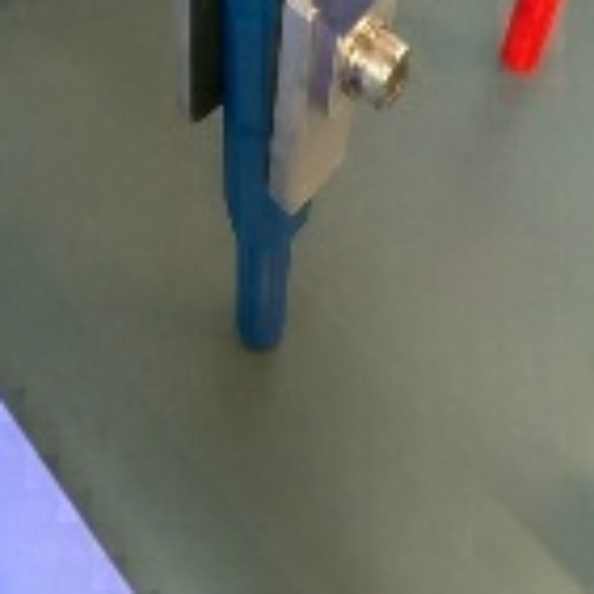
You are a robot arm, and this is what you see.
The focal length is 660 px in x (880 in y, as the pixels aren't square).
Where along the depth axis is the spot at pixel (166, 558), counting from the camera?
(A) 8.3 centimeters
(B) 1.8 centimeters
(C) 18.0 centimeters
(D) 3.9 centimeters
C
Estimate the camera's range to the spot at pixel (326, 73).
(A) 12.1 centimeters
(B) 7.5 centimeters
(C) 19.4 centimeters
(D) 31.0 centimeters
A
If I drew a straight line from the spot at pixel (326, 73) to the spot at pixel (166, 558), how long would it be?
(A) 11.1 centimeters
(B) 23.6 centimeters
A
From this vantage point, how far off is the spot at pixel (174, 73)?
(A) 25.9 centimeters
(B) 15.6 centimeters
A
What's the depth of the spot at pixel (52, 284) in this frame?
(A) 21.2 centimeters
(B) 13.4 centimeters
A
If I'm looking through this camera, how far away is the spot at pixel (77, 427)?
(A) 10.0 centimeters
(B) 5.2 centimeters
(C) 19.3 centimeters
C
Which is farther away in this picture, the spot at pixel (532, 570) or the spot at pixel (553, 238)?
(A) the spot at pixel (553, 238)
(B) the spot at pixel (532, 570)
A
